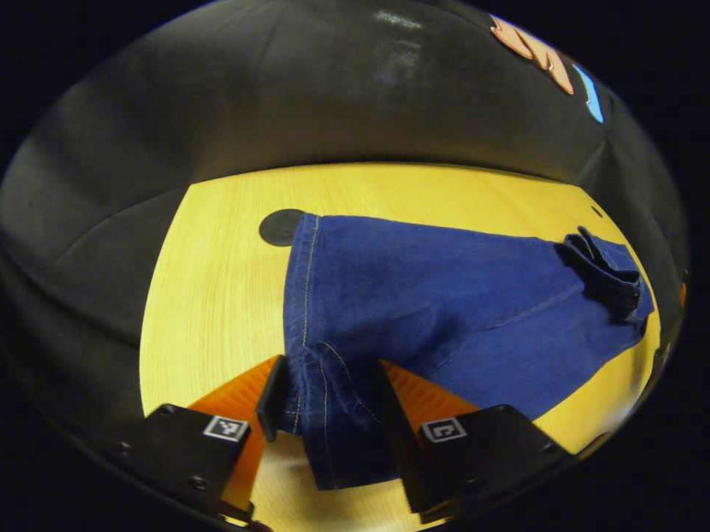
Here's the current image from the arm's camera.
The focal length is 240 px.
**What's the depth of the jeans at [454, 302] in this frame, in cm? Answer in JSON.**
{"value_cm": 17}

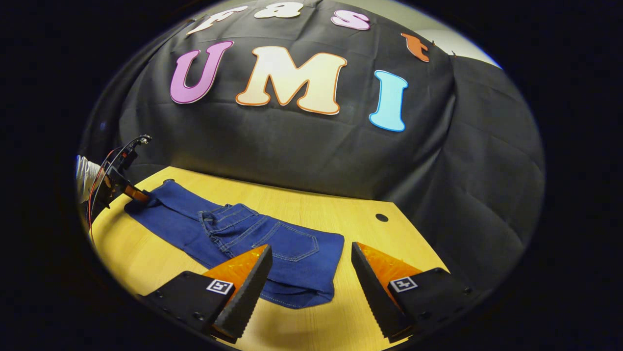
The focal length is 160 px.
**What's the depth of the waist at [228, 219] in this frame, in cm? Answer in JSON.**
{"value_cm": 32}

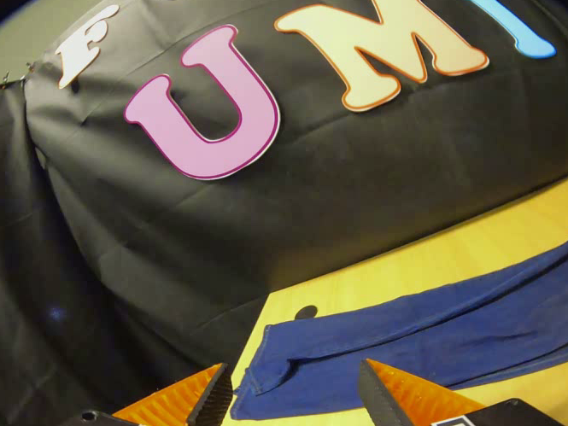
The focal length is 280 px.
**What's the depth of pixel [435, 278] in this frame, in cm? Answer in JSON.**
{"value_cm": 40}

